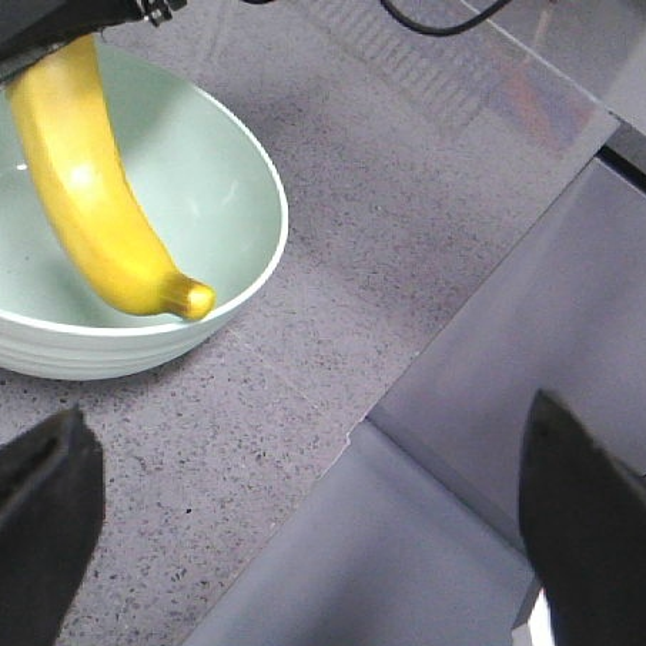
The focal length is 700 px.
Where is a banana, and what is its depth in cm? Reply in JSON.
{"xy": [56, 100], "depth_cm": 29.8}
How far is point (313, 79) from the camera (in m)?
0.647
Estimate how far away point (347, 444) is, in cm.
40.7
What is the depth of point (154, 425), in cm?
36.3
